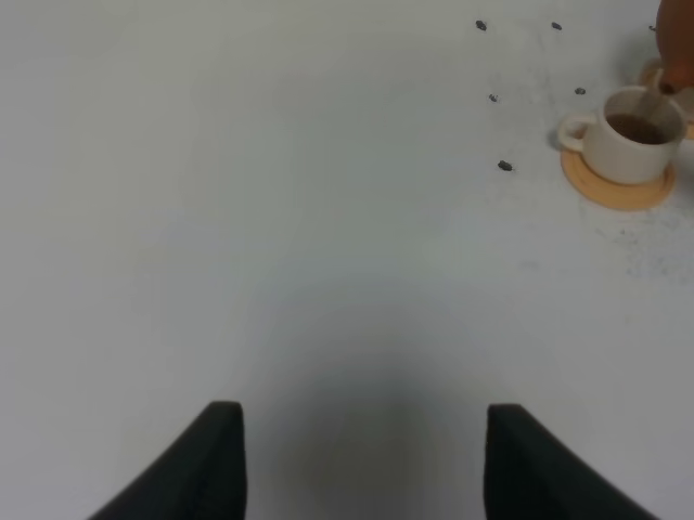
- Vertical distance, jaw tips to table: 21 cm
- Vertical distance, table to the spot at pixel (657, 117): 3 cm
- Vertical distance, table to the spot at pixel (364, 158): 0 cm
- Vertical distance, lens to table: 33 cm
